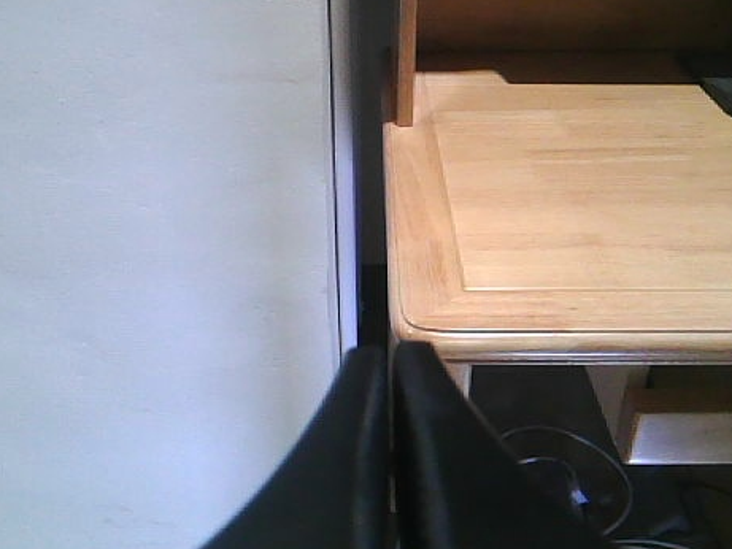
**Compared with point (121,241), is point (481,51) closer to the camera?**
No

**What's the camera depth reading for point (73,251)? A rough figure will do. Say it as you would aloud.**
Seven hundred seventy-four millimetres

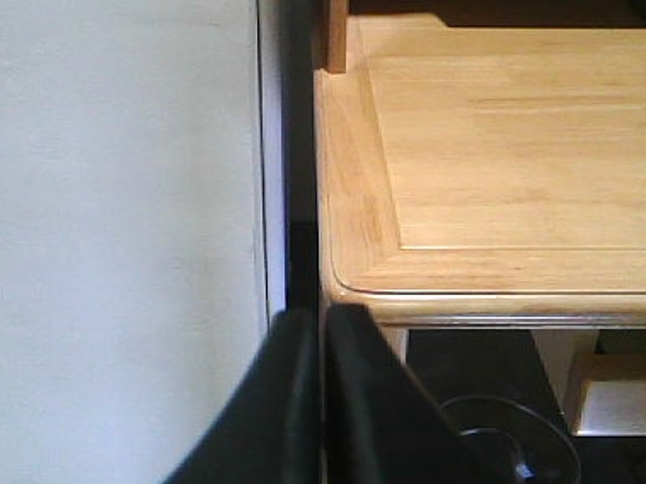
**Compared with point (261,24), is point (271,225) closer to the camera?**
No

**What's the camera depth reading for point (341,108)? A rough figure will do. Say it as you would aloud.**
Six hundred fifty-one millimetres

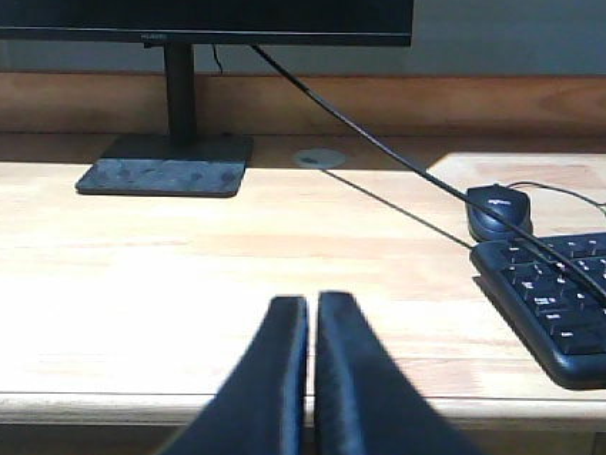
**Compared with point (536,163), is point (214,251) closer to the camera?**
Yes

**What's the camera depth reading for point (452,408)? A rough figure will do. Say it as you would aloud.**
Four hundred seventy-four millimetres

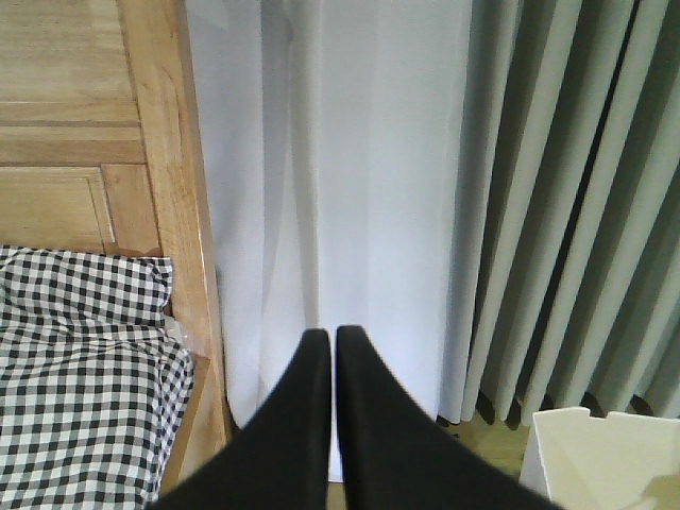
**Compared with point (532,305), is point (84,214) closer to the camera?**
Yes

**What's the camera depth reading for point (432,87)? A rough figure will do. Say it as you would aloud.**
Seven hundred eighty-four millimetres

